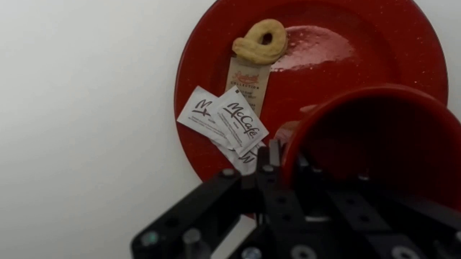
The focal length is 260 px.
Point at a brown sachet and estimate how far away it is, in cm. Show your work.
Pixel: (248, 82)
Edges: (226, 81), (265, 90)
Apparent size = √((265 - 226)² + (90 - 81)²) = 40 px
Physical size ≈ 4.2 cm
Depth = focal length × physical size / apparent size = 260 × 4.2 / 40 = 27.3 cm
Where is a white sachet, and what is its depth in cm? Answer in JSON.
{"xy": [238, 121], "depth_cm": 26.6}
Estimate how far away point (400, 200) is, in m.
0.11
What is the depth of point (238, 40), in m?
0.25
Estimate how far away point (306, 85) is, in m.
0.27
